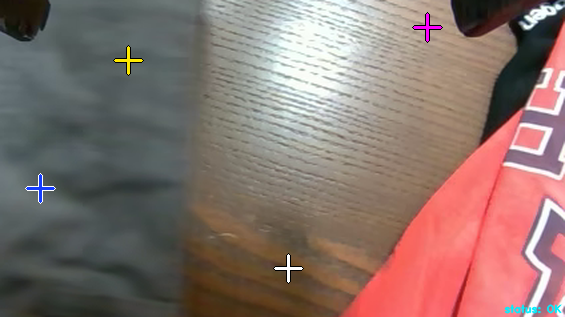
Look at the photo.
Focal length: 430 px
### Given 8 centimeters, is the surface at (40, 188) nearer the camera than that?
No.

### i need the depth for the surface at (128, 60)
20.9 centimeters.

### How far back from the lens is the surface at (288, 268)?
19.7 centimeters.

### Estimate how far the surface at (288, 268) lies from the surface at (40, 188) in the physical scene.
12.0 centimeters.

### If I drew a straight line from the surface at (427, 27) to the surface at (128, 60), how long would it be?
15.3 centimeters.

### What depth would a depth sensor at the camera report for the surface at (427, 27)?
23.1 centimeters.

